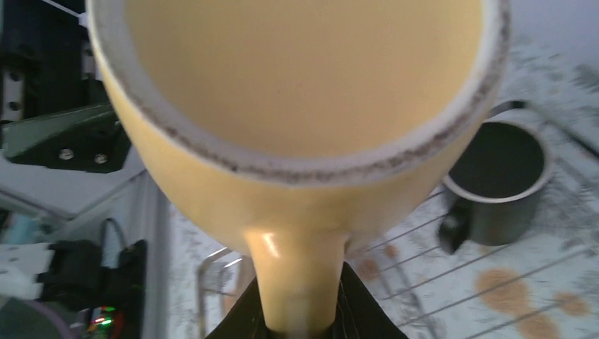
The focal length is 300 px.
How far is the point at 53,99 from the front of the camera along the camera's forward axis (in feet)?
0.679

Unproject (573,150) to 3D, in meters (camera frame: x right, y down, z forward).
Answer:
(0.321, -0.026, 0.354)

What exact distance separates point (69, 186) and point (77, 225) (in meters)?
0.107

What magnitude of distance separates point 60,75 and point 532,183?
35.3cm

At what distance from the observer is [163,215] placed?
2.048ft

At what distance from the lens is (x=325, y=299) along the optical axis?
0.202ft

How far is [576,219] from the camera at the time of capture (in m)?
0.318

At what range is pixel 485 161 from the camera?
0.253 meters

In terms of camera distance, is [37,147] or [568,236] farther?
[568,236]

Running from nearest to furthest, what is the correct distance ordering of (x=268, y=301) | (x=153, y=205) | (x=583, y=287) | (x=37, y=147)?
(x=268, y=301) → (x=37, y=147) → (x=583, y=287) → (x=153, y=205)

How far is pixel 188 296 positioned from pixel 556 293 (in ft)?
1.571

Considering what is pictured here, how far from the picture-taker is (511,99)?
0.424 metres

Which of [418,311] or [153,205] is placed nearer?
[418,311]

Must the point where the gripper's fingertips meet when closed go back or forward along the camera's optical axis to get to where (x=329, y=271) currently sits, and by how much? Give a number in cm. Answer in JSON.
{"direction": "back", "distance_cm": 3.7}

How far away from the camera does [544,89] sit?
411 mm

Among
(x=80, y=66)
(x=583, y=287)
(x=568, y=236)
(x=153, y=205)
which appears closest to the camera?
(x=80, y=66)

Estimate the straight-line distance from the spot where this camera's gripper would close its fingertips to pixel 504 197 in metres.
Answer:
0.207

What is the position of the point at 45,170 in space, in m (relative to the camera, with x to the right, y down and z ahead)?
(-0.570, -0.004, 0.670)

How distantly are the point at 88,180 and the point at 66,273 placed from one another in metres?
0.367

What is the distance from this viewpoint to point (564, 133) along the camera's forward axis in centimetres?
36.8

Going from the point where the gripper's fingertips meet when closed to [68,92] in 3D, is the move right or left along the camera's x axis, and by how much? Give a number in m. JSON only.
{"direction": "left", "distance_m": 0.168}

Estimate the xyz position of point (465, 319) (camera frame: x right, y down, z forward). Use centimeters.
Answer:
(17.2, 15.3, 31.3)

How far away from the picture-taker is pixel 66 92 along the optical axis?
21.3cm

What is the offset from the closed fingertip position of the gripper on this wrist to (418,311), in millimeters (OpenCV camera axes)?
(129, 121, 240)

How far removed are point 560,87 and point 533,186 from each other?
27.4cm

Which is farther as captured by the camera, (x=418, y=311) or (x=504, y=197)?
(x=418, y=311)

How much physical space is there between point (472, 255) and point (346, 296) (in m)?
0.335
